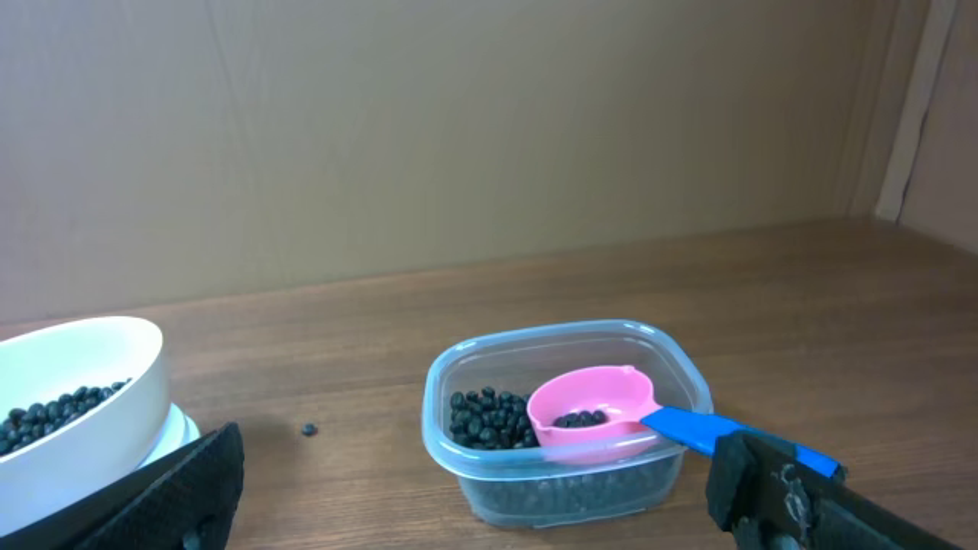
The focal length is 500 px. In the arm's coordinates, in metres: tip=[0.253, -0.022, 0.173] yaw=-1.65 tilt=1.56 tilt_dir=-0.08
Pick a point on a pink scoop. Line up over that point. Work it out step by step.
Pink scoop: pixel (596, 388)
Going straight down, the gripper lands: below the picture
Gap right in the picture ≈ 0.057 m
Gap up in the picture ≈ 0.187 m
Picture right, in the arm's axes = (cos(yaw), sin(yaw)) = (cos(-1.65), sin(-1.65)) = (-0.079, -0.997)
Picture up, in the arm's axes = (-sin(yaw), cos(yaw)) = (0.997, -0.079)
Move = gap right × picture right + gap up × picture up = 0.057 × (-0.079, -0.997) + 0.187 × (0.997, -0.079) = (0.182, -0.072) m
Goal = tip + move = (0.253, -0.022) + (0.182, -0.072) = (0.435, -0.094) m
Length of the move = √(0.182² + (-0.072)²) = 0.196 m
Lined up before moving (within 0.02 m)? 0.196 ≥ 0.02, so no
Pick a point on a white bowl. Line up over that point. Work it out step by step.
White bowl: pixel (93, 352)
Going straight down, the gripper lands: below the picture
Gap right in the picture ≈ -0.309 m
Gap up in the picture ≈ 0.235 m
Picture right, in the arm's axes = (cos(yaw), sin(yaw)) = (cos(-1.65), sin(-1.65)) = (-0.079, -0.997)
Picture up, in the arm's axes = (-sin(yaw), cos(yaw)) = (0.997, -0.079)
Move = gap right × picture right + gap up × picture up = -0.309 × (-0.079, -0.997) + 0.235 × (0.997, -0.079) = (0.259, 0.290) m
Goal = tip + move = (0.253, -0.022) + (0.259, 0.290) = (0.512, 0.268) m
Length of the move = √(0.259² + 0.290²) = 0.389 m
Lined up before moving (within 0.02 m)? 0.389 ≥ 0.02, so no
